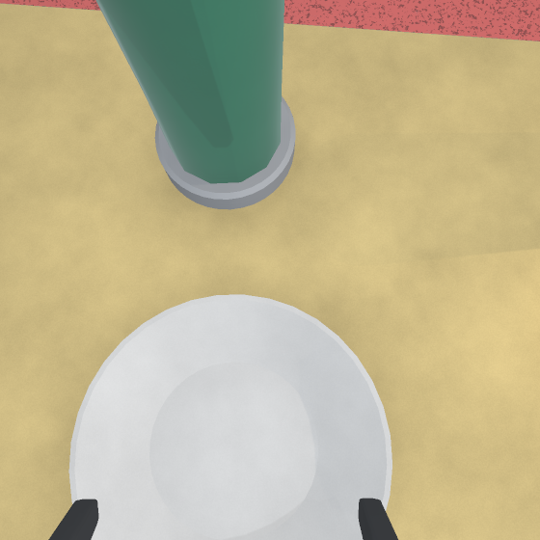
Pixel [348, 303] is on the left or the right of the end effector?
Right
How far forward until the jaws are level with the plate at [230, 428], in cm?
11.9 cm
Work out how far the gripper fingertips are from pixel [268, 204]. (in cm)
20.0 cm
